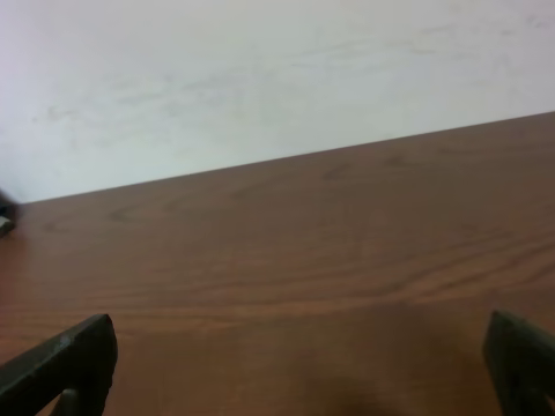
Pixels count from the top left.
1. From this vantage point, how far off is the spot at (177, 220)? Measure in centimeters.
Roughly 50.9 cm.
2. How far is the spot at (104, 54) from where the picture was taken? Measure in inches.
Roughly 21.5 in.
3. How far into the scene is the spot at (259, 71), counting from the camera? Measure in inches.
Roughly 20.9 in.
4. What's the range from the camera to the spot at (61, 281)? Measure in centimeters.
Roughly 44.7 cm.
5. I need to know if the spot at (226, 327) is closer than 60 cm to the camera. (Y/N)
Y.
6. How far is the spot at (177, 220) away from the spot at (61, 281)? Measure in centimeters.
Roughly 14.9 cm.
